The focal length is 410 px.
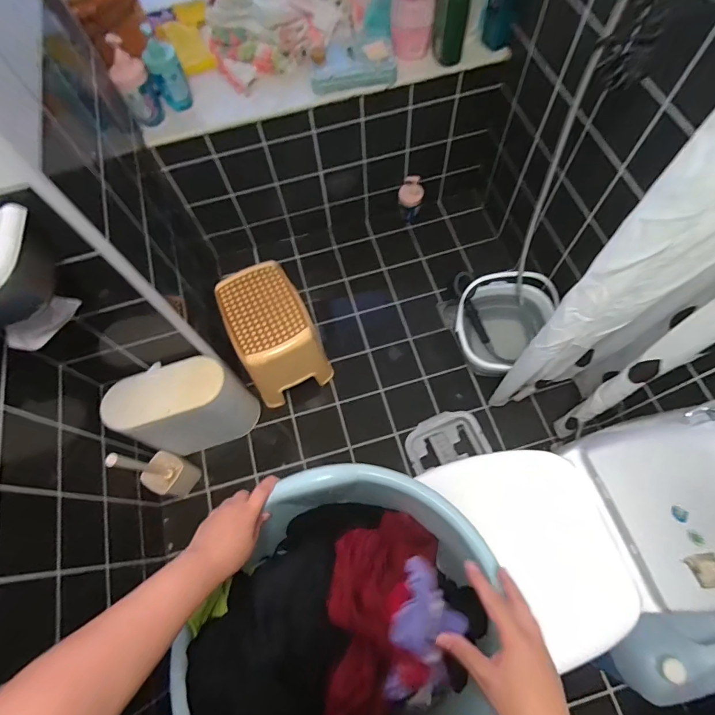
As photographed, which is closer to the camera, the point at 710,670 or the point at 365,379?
the point at 710,670

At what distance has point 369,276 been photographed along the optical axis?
1519 millimetres

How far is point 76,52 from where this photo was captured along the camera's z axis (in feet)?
2.74

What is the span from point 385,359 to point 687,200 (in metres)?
0.95

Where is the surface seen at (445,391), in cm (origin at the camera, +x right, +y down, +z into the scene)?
(36.3, 13.8, 166.5)

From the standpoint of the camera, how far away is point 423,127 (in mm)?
1284

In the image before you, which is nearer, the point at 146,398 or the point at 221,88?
the point at 146,398

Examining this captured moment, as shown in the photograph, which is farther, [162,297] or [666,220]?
[162,297]

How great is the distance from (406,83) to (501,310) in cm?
70.2

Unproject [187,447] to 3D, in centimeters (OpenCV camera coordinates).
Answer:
(-51.0, 26.9, 121.9)

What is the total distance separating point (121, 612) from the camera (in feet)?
1.31

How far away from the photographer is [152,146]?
43.11 inches

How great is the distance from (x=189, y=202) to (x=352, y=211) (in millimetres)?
568

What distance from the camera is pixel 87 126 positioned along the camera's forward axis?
77.1 centimetres

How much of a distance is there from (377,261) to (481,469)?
98.4cm

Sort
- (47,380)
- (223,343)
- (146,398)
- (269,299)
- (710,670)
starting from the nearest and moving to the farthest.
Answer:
1. (710,670)
2. (47,380)
3. (146,398)
4. (269,299)
5. (223,343)

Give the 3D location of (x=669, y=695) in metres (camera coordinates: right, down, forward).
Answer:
(0.567, 0.614, 0.736)

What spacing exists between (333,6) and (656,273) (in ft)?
3.64

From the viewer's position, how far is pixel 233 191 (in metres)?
1.32

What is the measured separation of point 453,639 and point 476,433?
80.0cm

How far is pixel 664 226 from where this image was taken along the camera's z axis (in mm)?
540

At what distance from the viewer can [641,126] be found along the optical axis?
78.9 cm

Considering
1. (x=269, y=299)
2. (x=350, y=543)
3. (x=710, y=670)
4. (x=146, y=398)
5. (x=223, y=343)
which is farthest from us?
(x=223, y=343)
